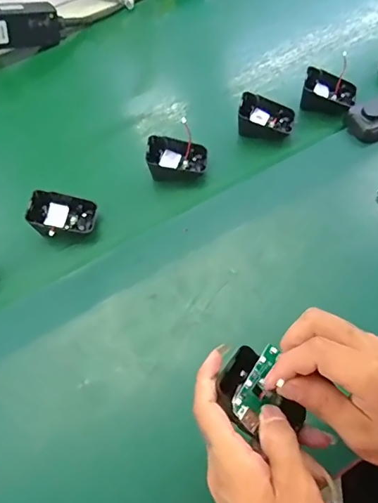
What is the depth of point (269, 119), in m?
0.52
